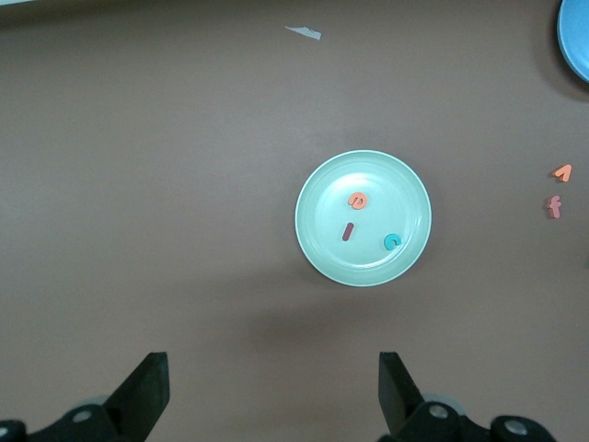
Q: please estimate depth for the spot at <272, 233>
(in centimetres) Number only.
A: 54.1
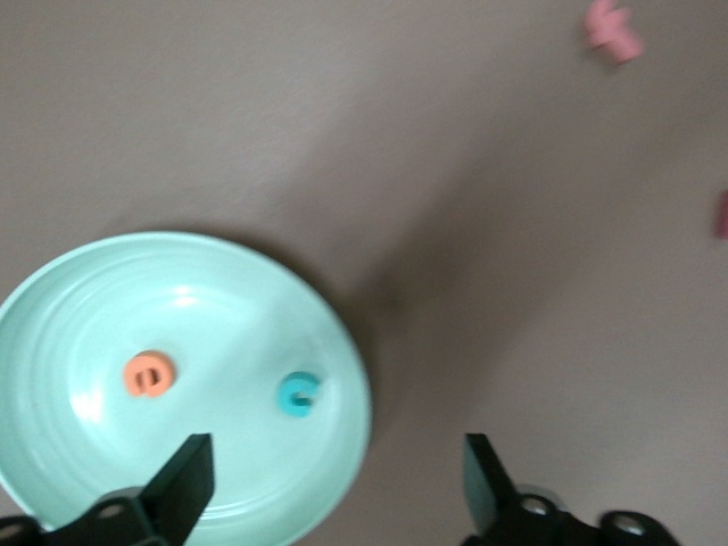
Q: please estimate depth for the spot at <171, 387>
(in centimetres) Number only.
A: 24.6
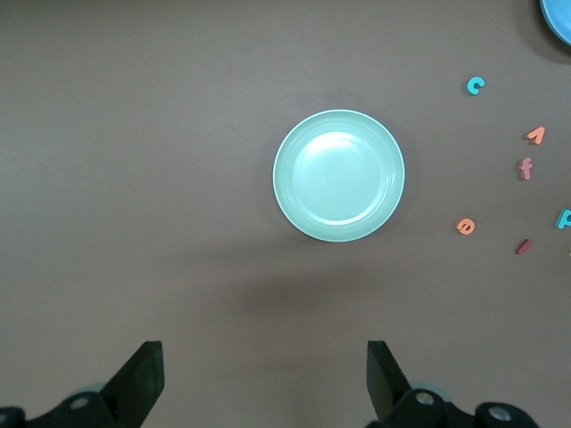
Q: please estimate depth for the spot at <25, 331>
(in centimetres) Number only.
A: 58.8
